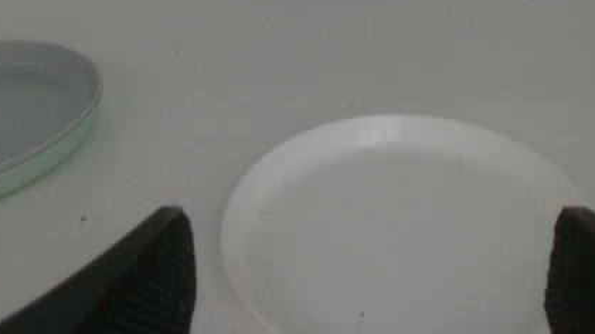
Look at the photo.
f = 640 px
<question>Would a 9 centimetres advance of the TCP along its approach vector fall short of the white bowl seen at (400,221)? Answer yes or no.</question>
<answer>yes</answer>
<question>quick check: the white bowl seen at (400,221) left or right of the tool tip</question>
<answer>right</answer>
